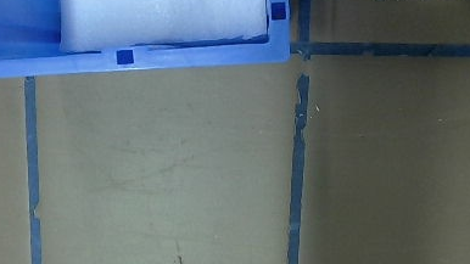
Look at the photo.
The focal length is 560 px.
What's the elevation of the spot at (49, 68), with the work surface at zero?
~14.1cm
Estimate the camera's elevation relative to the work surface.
~48.8cm
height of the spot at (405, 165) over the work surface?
~0.0cm
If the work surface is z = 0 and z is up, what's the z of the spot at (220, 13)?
~3.1cm
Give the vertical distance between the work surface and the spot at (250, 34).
~3.1cm
